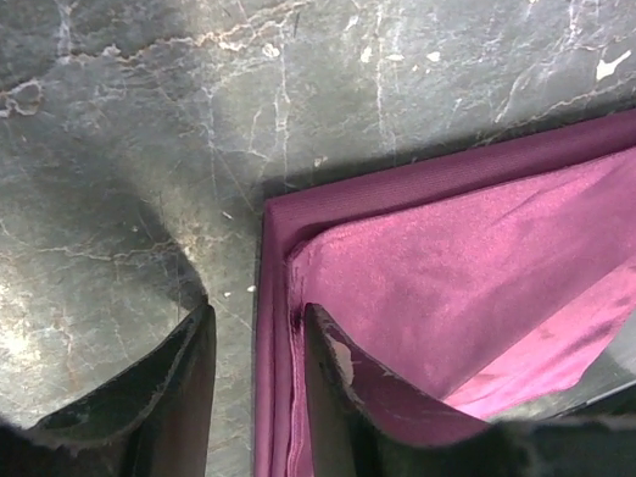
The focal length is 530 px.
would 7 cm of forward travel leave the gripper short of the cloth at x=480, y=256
no
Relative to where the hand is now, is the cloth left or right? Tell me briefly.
Right for the cloth.
